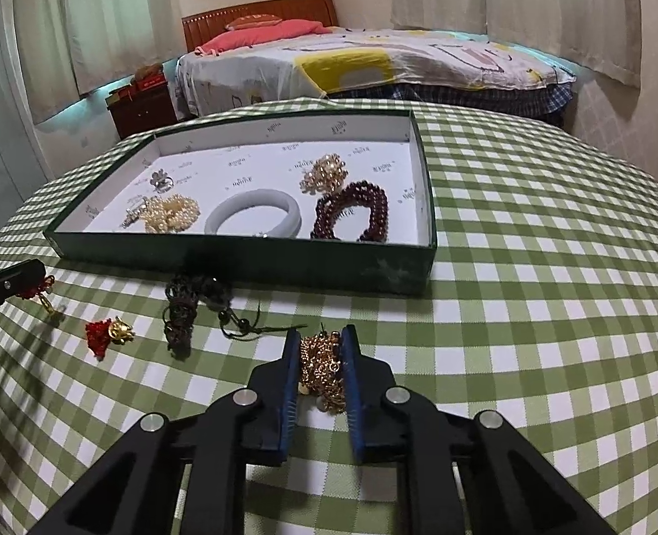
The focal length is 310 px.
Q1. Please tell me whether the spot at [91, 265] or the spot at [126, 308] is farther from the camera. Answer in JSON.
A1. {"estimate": "spot at [91, 265]"}

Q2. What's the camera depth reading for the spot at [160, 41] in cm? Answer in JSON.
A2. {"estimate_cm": 156.4}

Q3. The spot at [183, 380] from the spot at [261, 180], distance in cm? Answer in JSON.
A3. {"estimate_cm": 18.8}

